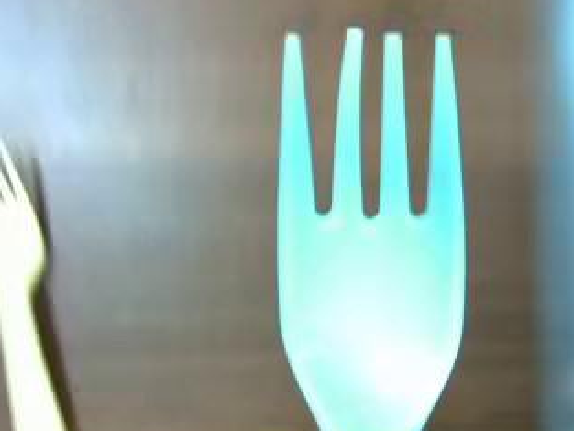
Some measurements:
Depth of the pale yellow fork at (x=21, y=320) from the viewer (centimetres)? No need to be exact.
27 cm or so.
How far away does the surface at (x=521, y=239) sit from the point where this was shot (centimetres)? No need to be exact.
Looks like 24 cm.
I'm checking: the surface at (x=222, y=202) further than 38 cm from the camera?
no
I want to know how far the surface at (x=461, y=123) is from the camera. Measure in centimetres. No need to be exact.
It's about 24 cm away.
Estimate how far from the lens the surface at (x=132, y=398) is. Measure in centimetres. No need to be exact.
About 27 cm.
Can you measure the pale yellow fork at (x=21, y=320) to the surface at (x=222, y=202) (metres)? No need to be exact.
Looks like 0.10 m.
